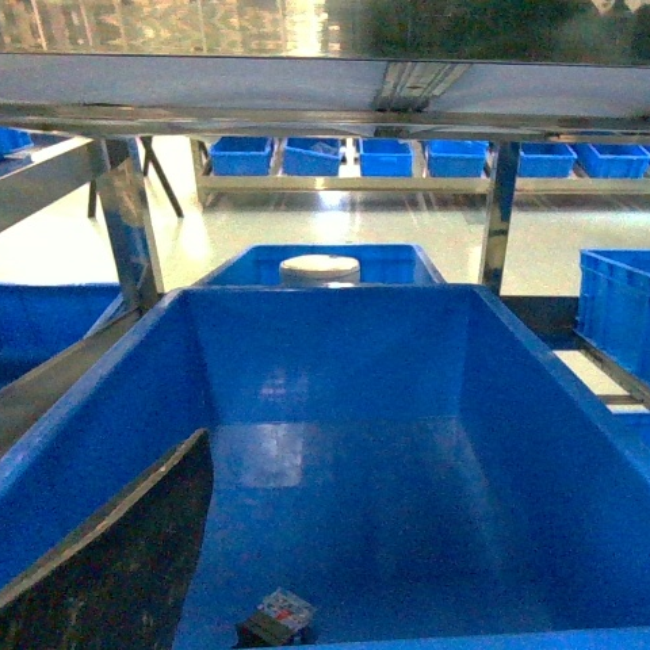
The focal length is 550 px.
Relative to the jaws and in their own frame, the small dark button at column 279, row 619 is 0.077 m to the left, 0.275 m down and 0.141 m forward.
